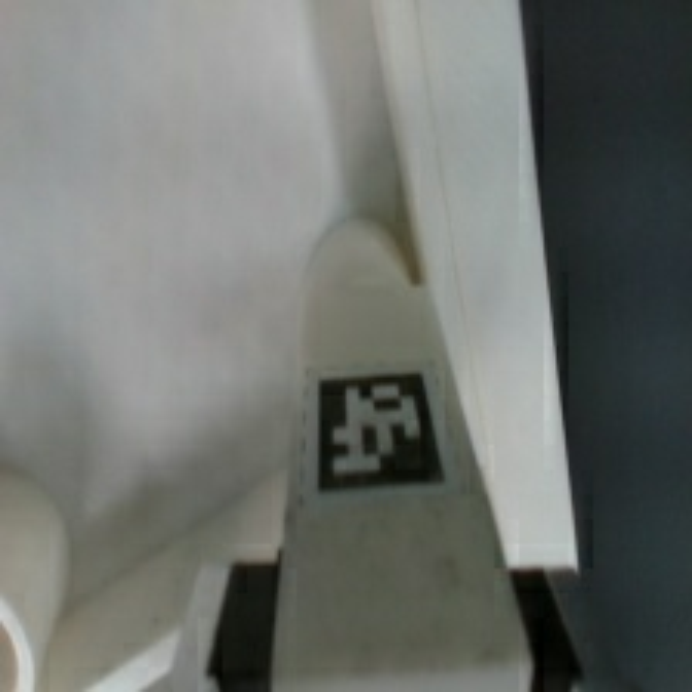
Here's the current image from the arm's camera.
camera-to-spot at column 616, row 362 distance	6.4 inches
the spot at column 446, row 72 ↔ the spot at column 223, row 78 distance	2.2 inches
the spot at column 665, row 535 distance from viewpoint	7.3 inches
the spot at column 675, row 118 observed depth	5.7 inches
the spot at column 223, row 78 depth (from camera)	4.9 inches
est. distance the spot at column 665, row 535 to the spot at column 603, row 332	2.4 inches
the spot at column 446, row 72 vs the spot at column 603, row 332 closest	the spot at column 446, row 72
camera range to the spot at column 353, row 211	5.4 inches
